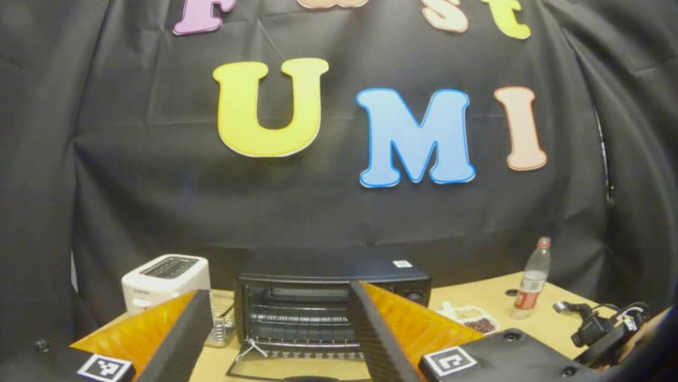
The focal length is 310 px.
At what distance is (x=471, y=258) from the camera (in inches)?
34.48

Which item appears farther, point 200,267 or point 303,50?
point 303,50

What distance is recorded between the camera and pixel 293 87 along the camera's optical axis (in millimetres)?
843

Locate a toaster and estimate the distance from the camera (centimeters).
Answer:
(164,279), 49.7 centimeters

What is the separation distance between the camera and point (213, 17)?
0.839 m

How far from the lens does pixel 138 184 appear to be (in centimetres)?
76.2

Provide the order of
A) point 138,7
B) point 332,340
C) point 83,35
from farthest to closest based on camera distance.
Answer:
point 138,7
point 83,35
point 332,340

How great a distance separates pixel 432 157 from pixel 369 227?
11.97 inches

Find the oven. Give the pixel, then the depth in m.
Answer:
[325,300], 0.692 m

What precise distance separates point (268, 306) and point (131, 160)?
0.638m

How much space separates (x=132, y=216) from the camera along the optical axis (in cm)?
76.7

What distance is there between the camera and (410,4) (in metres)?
0.904

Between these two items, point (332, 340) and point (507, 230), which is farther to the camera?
point (507, 230)

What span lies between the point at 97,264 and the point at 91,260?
1.16 inches

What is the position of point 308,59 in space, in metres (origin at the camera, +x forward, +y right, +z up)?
(0.845, -0.078, 0.459)

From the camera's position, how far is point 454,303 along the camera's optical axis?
745 mm

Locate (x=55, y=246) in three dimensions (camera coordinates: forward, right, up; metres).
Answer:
(0.566, -0.790, -0.224)

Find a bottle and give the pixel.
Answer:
[531, 279]

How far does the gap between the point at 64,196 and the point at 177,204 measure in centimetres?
37.7

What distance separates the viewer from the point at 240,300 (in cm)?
49.9
